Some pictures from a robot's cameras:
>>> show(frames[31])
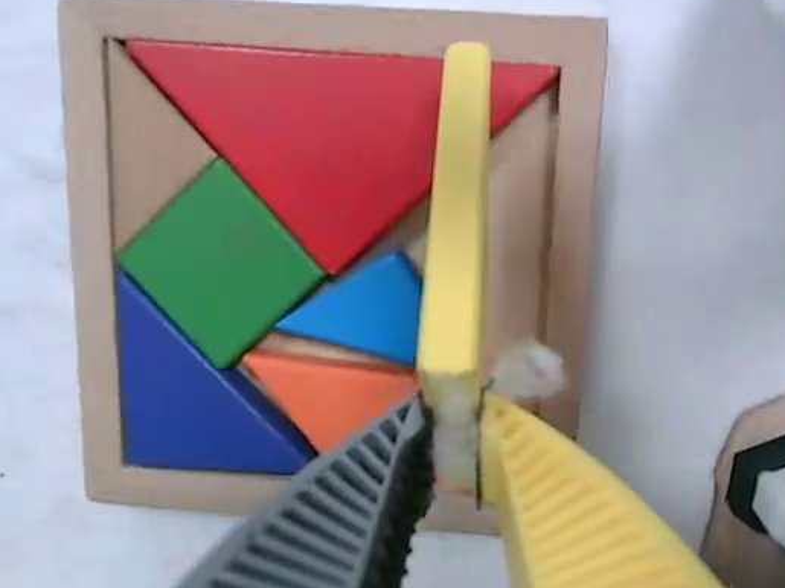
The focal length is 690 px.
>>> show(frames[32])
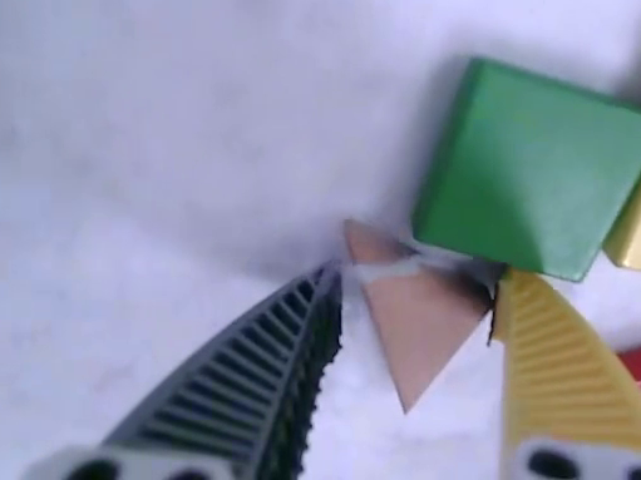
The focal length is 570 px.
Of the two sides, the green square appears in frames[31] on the left.
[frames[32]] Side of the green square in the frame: right.
